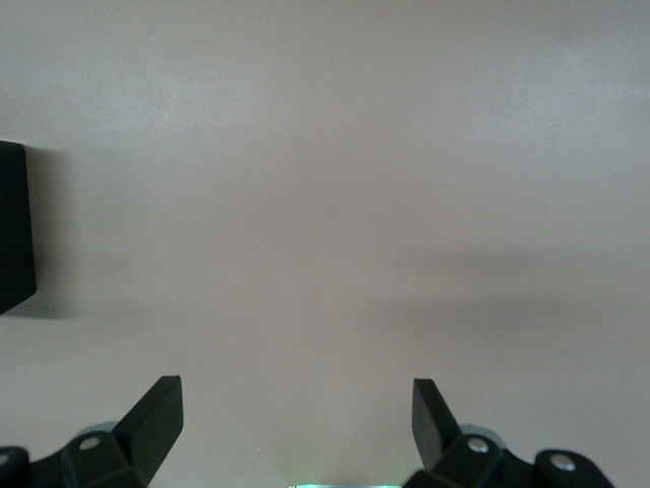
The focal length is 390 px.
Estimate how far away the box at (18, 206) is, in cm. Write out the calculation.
Physical span ~ 21.7 cm
Edge pixels: (18, 143), (18, 305)
Apparent span = 305 - 143 = 162 px
Distance = focal length * physical span / apparent span = 390 * 21.7 / 162 = 52.2 cm
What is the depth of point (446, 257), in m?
0.575
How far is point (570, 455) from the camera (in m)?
0.098
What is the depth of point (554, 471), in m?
0.093
